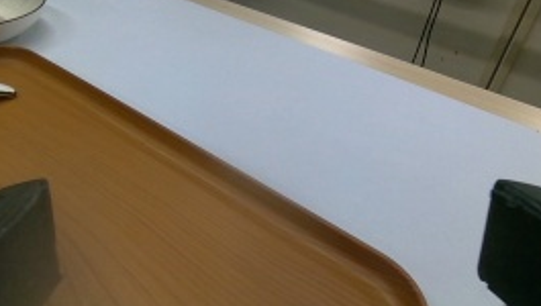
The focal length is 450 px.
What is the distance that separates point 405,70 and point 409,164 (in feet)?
0.685

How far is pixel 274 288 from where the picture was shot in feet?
0.666

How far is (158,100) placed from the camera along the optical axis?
0.335 metres

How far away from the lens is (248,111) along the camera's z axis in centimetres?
33.9

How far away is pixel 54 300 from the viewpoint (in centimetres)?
17.7

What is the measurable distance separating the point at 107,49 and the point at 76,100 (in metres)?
0.106

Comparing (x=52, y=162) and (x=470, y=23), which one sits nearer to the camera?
(x=52, y=162)

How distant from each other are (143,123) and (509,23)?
1.293m

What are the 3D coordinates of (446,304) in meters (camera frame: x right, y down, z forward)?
(0.082, 0.072, 0.215)

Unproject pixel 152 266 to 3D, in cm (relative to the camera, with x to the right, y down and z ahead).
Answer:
(-5.5, 5.3, 20.1)

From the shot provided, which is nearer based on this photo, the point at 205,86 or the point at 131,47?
the point at 205,86

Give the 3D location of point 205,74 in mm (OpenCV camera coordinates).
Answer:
(-57, -68, 382)

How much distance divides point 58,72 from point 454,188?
0.295 meters

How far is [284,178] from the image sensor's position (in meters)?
0.277

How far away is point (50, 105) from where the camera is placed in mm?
301

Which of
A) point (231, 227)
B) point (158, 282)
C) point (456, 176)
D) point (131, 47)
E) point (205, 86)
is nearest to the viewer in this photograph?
point (158, 282)

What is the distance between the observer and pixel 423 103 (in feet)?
1.277

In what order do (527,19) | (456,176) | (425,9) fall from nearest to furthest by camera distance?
1. (456,176)
2. (527,19)
3. (425,9)

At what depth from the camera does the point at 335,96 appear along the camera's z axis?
1.239 feet

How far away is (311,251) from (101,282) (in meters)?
0.102

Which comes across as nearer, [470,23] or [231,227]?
[231,227]

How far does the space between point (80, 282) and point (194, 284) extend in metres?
0.051

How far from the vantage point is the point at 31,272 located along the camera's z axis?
7.4 centimetres
